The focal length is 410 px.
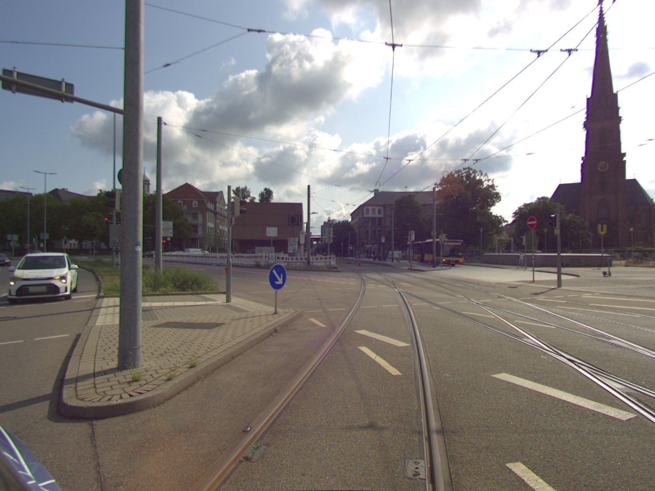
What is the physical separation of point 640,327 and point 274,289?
1247cm

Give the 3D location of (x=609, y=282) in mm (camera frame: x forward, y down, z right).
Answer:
(21851, 1959, 15343)

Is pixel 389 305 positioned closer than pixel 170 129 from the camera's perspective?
No

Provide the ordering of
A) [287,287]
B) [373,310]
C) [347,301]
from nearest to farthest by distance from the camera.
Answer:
[373,310] → [347,301] → [287,287]

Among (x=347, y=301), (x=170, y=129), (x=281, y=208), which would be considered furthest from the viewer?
(x=281, y=208)

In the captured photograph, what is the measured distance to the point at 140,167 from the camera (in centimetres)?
1089

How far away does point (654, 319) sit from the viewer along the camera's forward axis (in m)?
9.09

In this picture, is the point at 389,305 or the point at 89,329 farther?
the point at 389,305

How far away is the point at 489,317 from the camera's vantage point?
30.9 feet

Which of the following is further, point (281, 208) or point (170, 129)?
point (281, 208)

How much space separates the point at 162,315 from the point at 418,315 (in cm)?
592

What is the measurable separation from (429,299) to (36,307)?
11.4 metres

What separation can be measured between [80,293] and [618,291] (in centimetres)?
2065

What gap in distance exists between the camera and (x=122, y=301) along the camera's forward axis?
11.8m

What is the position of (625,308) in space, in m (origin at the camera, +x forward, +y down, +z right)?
(11.32, 1.72, 8.43)

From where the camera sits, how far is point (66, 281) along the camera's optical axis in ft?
40.5

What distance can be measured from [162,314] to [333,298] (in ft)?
18.6

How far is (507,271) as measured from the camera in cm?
4205

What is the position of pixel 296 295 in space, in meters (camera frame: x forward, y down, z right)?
(14.55, 1.73, -1.08)

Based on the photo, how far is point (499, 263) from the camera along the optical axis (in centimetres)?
5218

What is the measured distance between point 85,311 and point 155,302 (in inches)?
63.5

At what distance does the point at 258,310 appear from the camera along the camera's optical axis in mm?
10362

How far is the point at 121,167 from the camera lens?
3078 cm
